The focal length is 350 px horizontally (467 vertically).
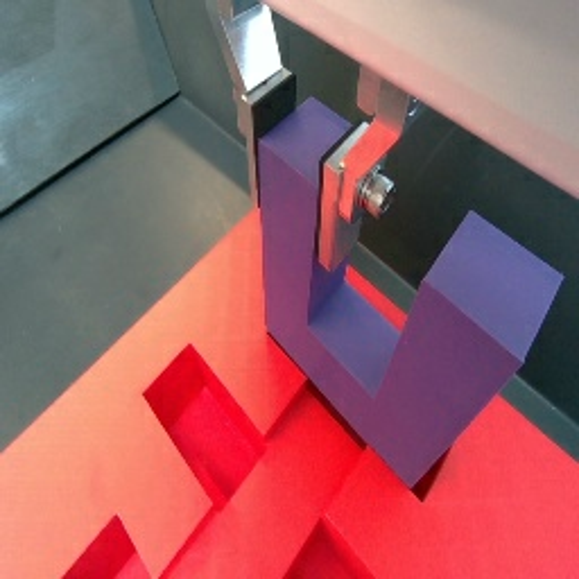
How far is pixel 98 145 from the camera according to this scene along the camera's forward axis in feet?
1.24

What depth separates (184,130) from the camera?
0.39 metres

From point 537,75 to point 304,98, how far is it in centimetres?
25.9

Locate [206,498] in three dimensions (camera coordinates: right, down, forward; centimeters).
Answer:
(-3.7, 7.6, 16.9)

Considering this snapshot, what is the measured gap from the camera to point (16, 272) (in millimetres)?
303

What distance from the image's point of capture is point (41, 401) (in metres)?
0.25

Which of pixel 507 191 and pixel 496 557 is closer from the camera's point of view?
pixel 496 557

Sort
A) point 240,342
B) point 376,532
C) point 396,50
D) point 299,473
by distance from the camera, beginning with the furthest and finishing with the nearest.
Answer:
1. point 240,342
2. point 299,473
3. point 376,532
4. point 396,50

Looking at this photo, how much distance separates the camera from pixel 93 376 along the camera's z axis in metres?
0.20

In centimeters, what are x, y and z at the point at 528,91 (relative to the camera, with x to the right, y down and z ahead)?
(4.2, -2.6, 6.0)

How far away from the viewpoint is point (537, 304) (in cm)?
10.0

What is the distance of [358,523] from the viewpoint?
0.534ft

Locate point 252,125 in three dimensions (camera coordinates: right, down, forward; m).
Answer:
(-0.011, -0.045, 0.129)

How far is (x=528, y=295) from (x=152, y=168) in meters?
0.34

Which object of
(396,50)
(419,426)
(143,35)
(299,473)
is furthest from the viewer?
(143,35)

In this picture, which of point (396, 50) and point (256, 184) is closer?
point (396, 50)

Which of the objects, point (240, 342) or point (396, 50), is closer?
point (396, 50)

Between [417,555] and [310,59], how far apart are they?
26.0 cm

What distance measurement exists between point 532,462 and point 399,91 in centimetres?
15.8

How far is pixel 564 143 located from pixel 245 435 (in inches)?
7.76

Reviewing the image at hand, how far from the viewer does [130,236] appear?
0.32 metres

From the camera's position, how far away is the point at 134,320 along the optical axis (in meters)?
0.28

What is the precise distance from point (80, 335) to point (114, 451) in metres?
0.12
